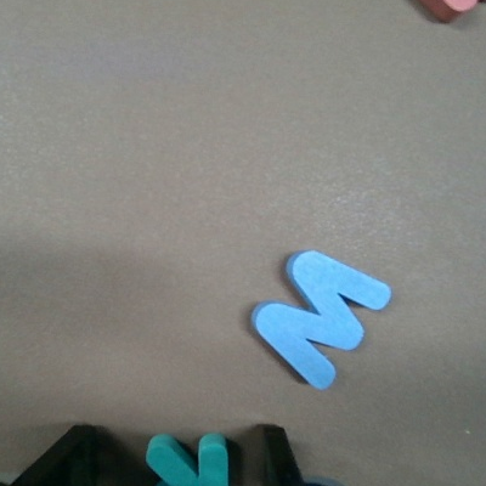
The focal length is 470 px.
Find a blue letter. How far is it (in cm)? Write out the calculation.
Location: (321, 278)
Endpoints: (283, 359), (348, 267)
Apparent span = √((348 − 283)² + (359 − 267)²) = 113 px
True span ≈ 3.3 cm
Depth = focal length × true span / apparent span = 470 × 3.3 / 113 = 13.7 cm
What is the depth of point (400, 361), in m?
0.151
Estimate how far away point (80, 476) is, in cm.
14.4
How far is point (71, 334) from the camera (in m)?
0.145
